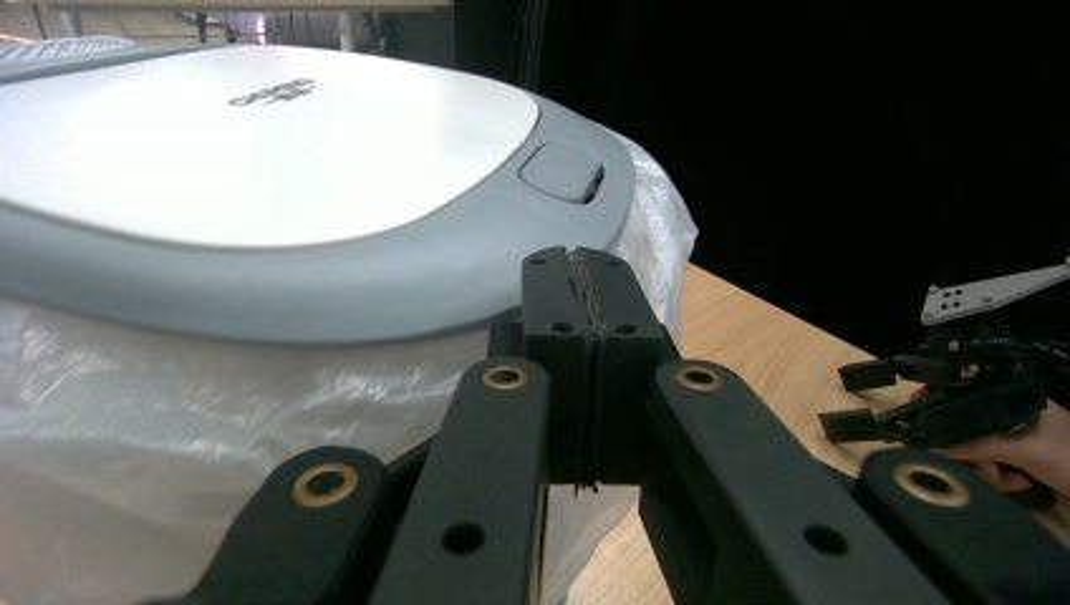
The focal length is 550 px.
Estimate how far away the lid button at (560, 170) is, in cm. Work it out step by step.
Physical size: about 2.0 cm
Edge pixels: (531, 158), (596, 185)
Size in pixels = sqrt((596 - 531)^2 + (185 - 158)^2) = 70 px
Distance = focal length * physical size / size in pixels = 550 * 2.0 / 70 = 15.7 cm
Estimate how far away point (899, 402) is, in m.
0.469
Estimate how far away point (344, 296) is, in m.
0.098
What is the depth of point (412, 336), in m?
0.099
